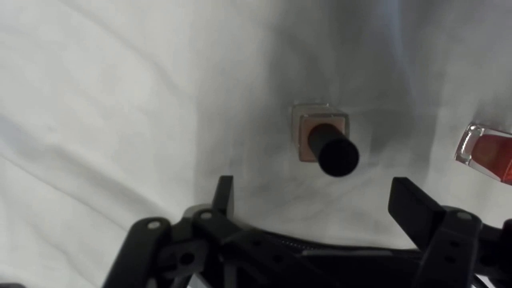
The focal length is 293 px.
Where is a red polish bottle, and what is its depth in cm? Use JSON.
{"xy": [490, 154], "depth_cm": 17.2}
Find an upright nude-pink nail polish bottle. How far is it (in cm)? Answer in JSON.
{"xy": [306, 140], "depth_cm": 15.5}
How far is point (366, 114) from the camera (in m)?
0.193
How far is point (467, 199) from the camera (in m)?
0.206
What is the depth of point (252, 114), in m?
0.197
